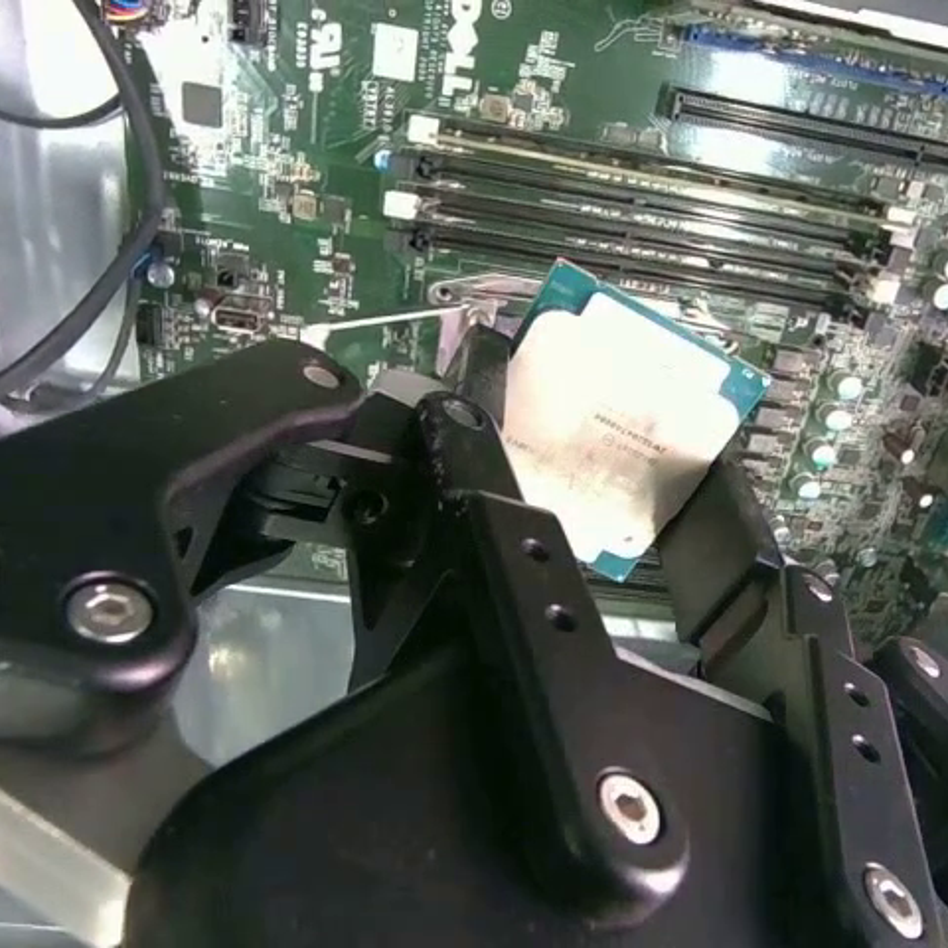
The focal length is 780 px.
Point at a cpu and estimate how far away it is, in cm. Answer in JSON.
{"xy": [617, 433], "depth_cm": 14.1}
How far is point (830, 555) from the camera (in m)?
0.310
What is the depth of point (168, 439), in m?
0.081
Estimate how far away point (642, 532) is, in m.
0.151
